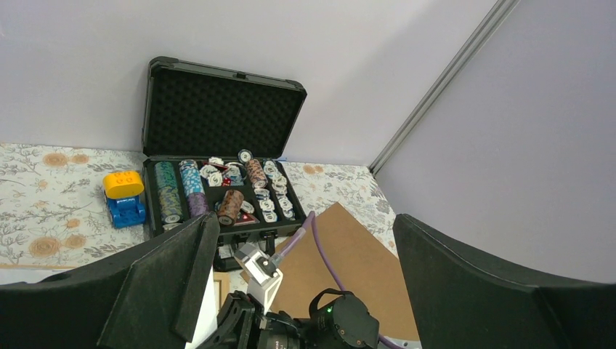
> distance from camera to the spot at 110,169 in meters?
That's 0.664 meters.
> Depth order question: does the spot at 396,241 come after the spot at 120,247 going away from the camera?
Nope.
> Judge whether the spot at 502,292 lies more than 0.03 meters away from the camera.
Yep.
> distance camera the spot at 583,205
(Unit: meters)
Estimated at 0.652 meters.
